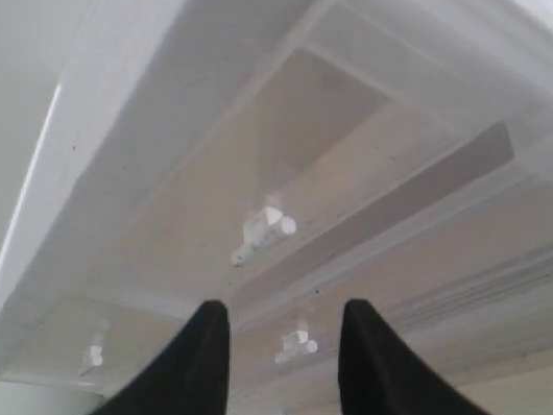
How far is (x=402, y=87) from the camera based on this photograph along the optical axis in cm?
11.8

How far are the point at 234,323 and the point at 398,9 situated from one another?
0.180 meters

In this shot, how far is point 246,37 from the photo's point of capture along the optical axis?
9.4cm

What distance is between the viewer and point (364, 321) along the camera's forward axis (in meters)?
0.104

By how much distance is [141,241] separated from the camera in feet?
0.604

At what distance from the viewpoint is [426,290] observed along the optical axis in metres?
0.221

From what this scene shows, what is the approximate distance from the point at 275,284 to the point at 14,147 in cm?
40.9

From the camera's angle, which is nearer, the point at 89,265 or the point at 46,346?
the point at 89,265

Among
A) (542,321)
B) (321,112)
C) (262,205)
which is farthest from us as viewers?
(542,321)

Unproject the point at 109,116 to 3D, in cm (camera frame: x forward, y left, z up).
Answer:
(12.0, 3.9, 2.1)

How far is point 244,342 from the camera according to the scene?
0.274 metres

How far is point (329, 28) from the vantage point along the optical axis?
100mm

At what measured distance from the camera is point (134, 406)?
0.075 meters

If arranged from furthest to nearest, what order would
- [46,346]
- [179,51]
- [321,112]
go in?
[46,346], [321,112], [179,51]

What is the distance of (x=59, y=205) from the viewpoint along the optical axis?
154 mm

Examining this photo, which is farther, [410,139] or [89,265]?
[89,265]

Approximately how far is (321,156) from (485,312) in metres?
0.125

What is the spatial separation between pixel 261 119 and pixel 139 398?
72 mm

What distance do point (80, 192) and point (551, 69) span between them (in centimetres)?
12.4

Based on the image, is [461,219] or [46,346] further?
[46,346]

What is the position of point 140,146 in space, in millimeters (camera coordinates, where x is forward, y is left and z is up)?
(123, 32, 15)

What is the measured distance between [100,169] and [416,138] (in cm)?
8.3

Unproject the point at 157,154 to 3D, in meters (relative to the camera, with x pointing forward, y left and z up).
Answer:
(0.126, 0.029, 0.013)
